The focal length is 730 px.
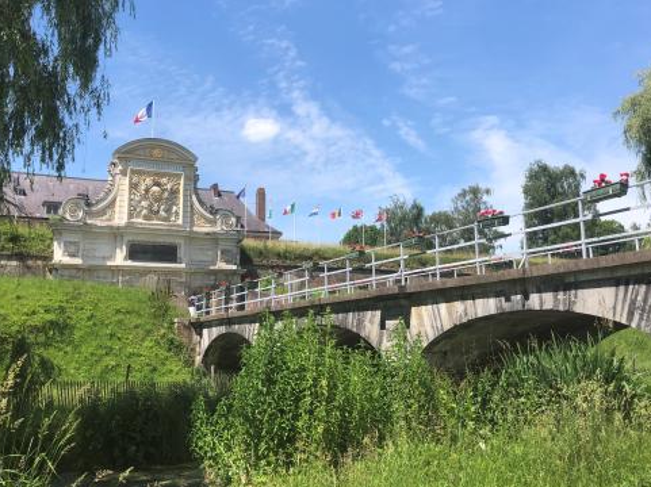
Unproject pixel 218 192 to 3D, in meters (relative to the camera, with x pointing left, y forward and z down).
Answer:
(7.46, 50.87, -3.55)

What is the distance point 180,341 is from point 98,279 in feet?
28.0

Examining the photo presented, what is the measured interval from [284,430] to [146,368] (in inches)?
800

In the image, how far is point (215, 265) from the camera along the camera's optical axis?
4056 cm

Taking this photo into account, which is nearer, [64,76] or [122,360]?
[64,76]

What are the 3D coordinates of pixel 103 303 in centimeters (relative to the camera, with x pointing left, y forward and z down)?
(991, 3278, 268)

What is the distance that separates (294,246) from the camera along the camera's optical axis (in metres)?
46.8

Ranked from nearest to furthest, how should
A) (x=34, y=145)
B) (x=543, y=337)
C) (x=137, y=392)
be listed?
(x=34, y=145) < (x=543, y=337) < (x=137, y=392)

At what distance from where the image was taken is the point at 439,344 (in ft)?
45.8

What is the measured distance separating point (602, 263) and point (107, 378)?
2064cm

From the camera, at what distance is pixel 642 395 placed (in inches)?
394

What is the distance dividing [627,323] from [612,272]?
0.69 m

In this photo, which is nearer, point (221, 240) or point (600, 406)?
point (600, 406)

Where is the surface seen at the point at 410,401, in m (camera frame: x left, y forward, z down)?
(-1.13, 9.71, 2.08)

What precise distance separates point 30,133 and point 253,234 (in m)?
39.8

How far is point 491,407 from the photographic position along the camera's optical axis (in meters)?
10.0

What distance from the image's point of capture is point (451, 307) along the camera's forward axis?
13076 millimetres

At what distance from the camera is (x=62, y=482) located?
15119 mm

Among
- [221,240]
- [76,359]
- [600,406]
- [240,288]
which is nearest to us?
[600,406]

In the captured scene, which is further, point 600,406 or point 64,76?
point 64,76

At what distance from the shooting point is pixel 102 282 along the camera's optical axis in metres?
37.6

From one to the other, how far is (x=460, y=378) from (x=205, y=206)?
94.9 feet

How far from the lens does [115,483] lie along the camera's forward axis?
47.5 ft
